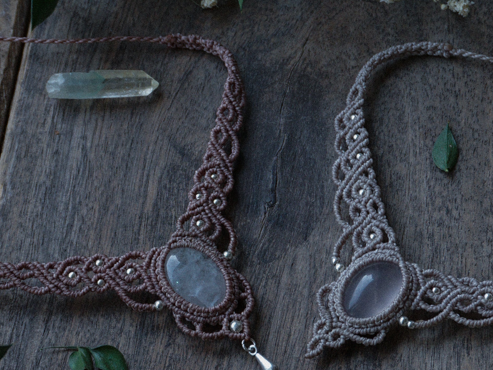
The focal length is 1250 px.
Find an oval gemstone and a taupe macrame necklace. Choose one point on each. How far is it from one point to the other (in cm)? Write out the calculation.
Oval gemstone: at (195, 276), depth ≈ 50.8 cm
Taupe macrame necklace: at (413, 287), depth ≈ 49.9 cm
Gap in the image plane ≈ 8.8 cm
Depth gap = 50.8 − 49.9 = 0.9 cm
Total distance = √(gap in the image plane² + depth gap²) = √(8.8² + 0.9²) = 8.8 cm
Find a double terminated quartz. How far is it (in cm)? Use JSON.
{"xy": [101, 84], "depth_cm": 53.6}
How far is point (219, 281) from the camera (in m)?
0.508
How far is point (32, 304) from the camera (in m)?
0.519
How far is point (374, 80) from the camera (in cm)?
53.3
